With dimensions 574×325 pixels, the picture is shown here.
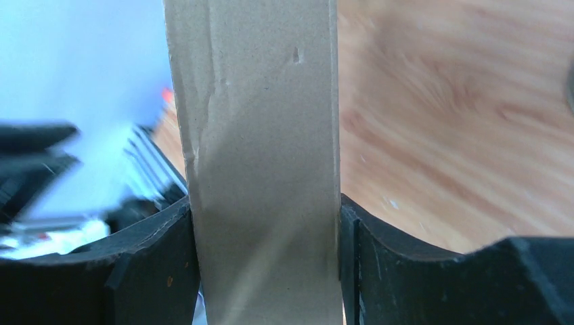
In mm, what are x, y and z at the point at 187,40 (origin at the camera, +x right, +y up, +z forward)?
(-33, 40, 97)

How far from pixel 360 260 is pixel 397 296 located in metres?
0.030

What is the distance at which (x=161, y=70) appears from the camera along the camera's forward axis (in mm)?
674

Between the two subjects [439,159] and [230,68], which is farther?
[439,159]

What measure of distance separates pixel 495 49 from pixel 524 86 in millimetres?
49

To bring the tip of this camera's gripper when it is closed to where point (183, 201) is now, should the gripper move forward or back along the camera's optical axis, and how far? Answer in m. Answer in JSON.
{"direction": "back", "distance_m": 0.027}

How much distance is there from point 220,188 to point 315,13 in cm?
7.0

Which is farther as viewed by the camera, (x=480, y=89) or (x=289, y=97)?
(x=480, y=89)

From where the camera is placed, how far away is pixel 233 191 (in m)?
0.108

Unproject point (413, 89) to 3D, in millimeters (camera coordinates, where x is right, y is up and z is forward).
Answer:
(157, 86, 351)

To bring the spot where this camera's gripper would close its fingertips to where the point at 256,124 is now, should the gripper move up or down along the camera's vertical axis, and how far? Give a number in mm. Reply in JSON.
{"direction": "up", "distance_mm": 31}

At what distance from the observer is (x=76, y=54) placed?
55.1 cm

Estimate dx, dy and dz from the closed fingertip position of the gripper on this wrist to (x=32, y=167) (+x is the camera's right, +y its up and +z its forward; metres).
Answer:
(-0.192, 0.013, 0.076)

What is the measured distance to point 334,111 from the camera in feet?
0.340

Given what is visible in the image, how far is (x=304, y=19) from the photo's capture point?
0.097 metres

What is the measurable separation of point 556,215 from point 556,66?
0.468ft

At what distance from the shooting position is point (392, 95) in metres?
0.365

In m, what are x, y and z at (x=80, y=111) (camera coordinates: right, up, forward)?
(-0.434, 0.105, 0.614)

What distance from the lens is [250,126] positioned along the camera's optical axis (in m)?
0.104

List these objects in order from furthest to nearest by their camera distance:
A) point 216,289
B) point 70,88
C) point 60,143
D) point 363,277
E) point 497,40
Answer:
point 70,88 → point 497,40 → point 60,143 → point 216,289 → point 363,277

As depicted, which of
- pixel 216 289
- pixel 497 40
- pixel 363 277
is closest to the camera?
pixel 363 277

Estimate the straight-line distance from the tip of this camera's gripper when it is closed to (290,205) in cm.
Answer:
4.0

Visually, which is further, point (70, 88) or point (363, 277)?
point (70, 88)

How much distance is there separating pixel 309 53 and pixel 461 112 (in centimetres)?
29.0

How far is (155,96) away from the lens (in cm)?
70.3

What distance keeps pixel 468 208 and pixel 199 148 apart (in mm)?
310

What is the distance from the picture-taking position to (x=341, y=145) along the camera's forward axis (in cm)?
40.0
